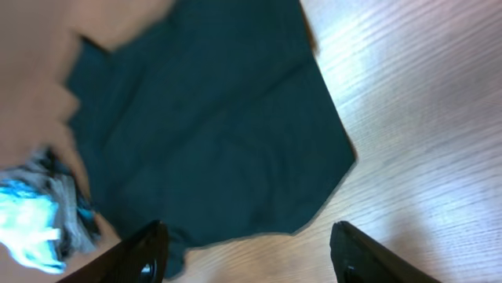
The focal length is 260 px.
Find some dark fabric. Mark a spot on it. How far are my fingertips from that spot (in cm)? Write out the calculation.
Where the fingertips would meet: at (248, 234), depth ≈ 9.5 cm
Dark fabric: at (216, 153), depth ≈ 43.0 cm
Ahead = object depth − fingertip depth = 43.0 − 9.5 = 33.5 cm
Right of the fingertips ≈ -5.3 cm
Down from the fingertips ≈ -1.3 cm
Straight-line distance = √(ahead² + right² + down²) = √(33.5² + (-5.3)² + (-1.3)²) = 33.9 cm
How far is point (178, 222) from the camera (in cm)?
52.6
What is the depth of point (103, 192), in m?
0.630
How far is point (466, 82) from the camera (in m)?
0.257
